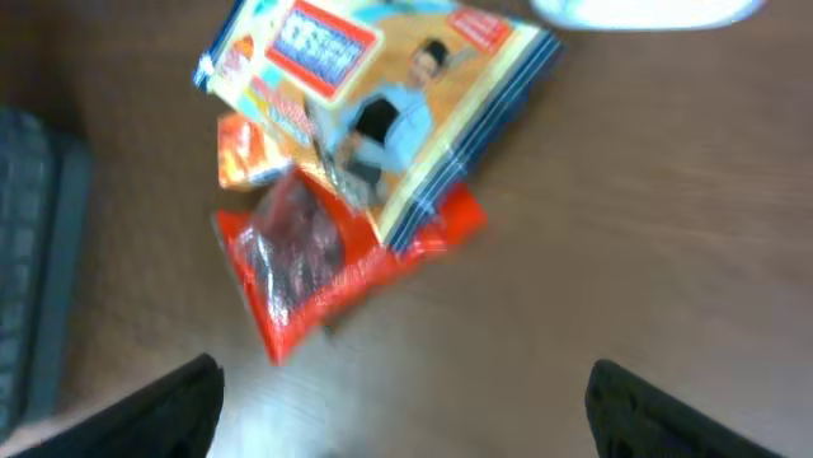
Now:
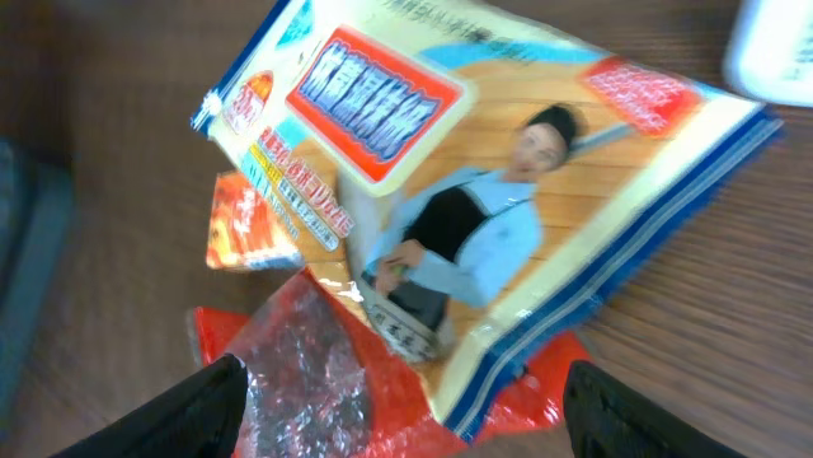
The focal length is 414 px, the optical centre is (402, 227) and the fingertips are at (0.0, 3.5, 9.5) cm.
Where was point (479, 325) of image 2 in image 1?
[402, 183]
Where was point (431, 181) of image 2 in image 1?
[363, 95]
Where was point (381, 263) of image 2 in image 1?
[338, 149]
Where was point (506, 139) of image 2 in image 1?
[404, 64]
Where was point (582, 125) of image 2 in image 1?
[447, 50]
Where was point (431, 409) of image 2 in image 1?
[377, 236]
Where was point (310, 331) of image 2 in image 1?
[299, 210]
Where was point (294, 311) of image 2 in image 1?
[287, 200]
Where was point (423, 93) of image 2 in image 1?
[354, 39]
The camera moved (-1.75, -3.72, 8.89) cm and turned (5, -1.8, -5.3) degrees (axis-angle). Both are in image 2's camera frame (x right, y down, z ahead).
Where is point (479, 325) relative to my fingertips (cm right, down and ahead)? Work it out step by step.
Match in image 1: (402, 183)
Lens distortion: small
Without the rotation = (402, 183) rotated by (-5, 1.8, 5.3) degrees = (417, 220)
Shift in y = 220 - 325 = -105 px
Pixels from centre = 220 - 227 = -7 px
Depth = (focal length * move down - pixels from centre * move ahead) / shift = (414 * (-3.72) - (-7) * 8.89) / (-105) = (-1540.08 - (-62.23)) / (-105) = -1477.85 / (-105) = 14.1 cm
Right of the camera = (x - centre x) * depth / focal length = (479 - 402) * 14.1 / 414 = 2.6 cm
Down from the camera = (y - centre y) * depth / focal length = (325 - 227) * 14.1 / 414 = 3.3 cm
Offset = (right, down, depth) - fingertips = (2.6, 3.3, 14.1) - (0.0, 3.5, 9.5) = (2.6, -0.2, 4.6) cm
Would the fingertips close on that exact spot? no
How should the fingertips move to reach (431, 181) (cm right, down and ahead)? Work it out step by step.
Match in image 1: (363, 95)
Lens distortion: small
Without the rotation = (363, 95) rotated by (-5, 1.8, 5.3) degrees = (387, 132)
Shift in y = 132 - 181 = -49 px
Pixels from centre = 132 - 227 = -95 px
Depth = (focal length * move down - pixels from centre * move ahead) / shift = (414 * (-3.72) - (-95) * 8.89) / (-49) = (-1540.08 - (-844.55)) / (-49) = -695.53 / (-49) = 14.2 cm
Right of the camera = (x - centre x) * depth / focal length = (431 - 402) * 14.2 / 414 = 1.0 cm
Down from the camera = (y - centre y) * depth / focal length = (181 - 227) * 14.2 / 414 = -1.6 cm
Offset = (right, down, depth) - fingertips = (1.0, -1.6, 14.2) - (0.0, 3.5, 9.5) = (1.0, -5.1, 4.7) cm
Would the fingertips close on that exact spot? no
